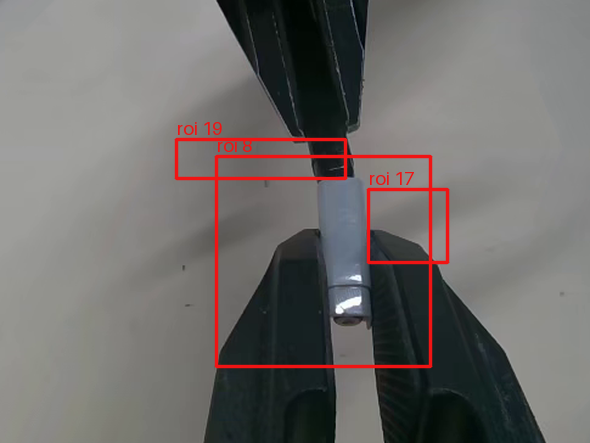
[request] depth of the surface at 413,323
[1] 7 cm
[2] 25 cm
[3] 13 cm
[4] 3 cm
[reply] [1] 7 cm
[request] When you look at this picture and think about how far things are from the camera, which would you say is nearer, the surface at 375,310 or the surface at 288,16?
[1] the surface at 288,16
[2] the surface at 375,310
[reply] [2] the surface at 375,310
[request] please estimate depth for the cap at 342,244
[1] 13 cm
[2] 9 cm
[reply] [2] 9 cm
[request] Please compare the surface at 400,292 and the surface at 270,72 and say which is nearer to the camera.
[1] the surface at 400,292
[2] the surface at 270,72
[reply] [1] the surface at 400,292
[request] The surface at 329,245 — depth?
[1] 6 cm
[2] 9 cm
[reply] [2] 9 cm
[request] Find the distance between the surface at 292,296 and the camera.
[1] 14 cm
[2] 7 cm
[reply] [2] 7 cm
